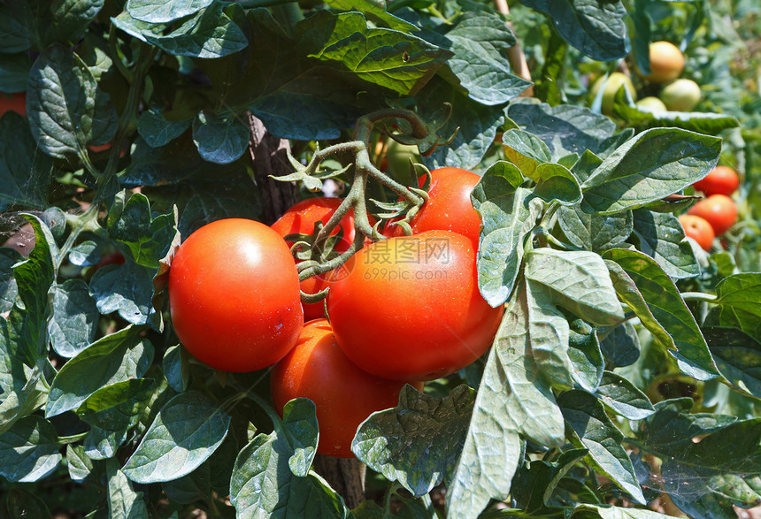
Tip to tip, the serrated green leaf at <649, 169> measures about 2.7 in.
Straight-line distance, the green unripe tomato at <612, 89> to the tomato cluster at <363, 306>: 16.7 in.
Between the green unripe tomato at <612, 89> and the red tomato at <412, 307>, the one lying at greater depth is the green unripe tomato.
